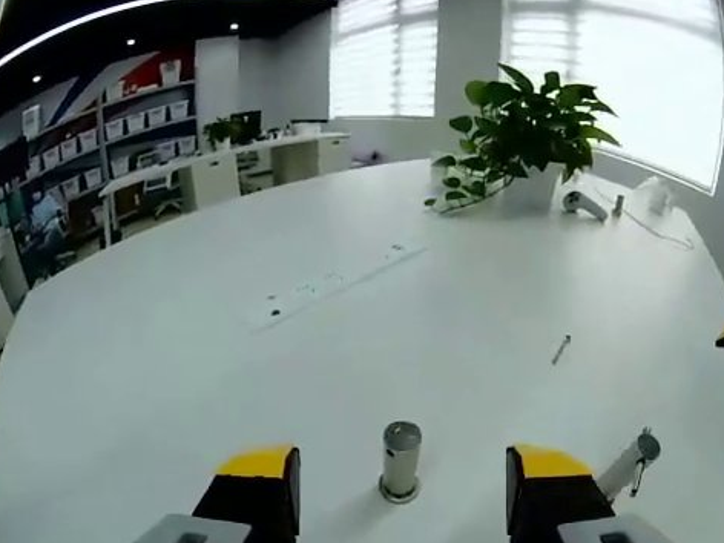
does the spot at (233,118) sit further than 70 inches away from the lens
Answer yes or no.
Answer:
yes
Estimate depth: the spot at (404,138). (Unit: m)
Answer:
3.115 meters
